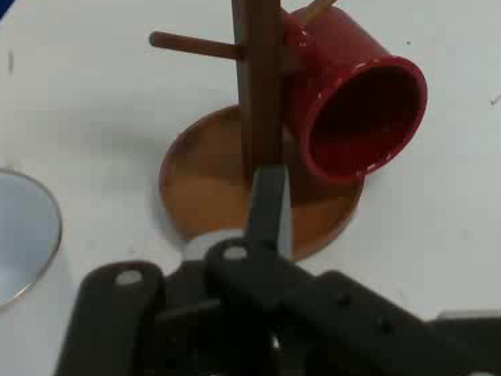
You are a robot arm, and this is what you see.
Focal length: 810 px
Let me know the depth of the red mug.
A: 603mm
B: 961mm
C: 378mm
A
how wide is the red mug, more than 61mm?
A: Yes
B: No
A
